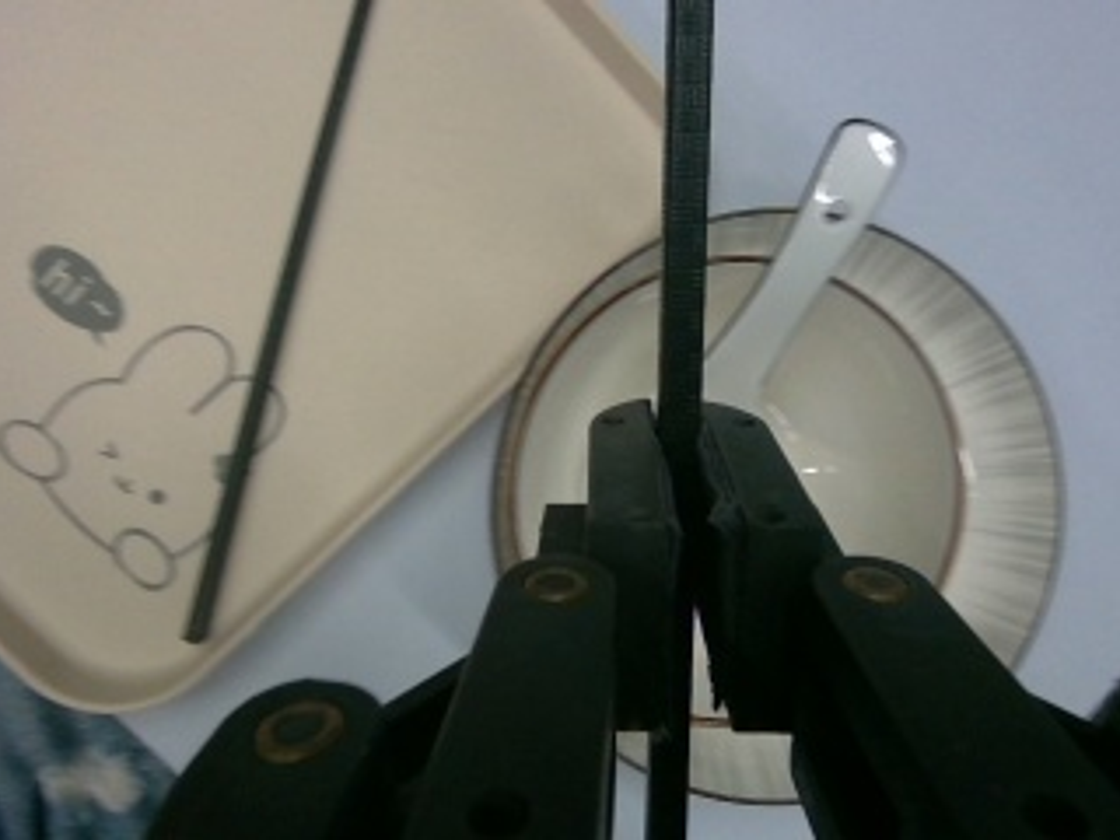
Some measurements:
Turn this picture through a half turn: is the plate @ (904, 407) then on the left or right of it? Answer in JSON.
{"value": "left"}

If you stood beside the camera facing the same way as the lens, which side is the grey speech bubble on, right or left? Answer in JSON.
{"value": "left"}

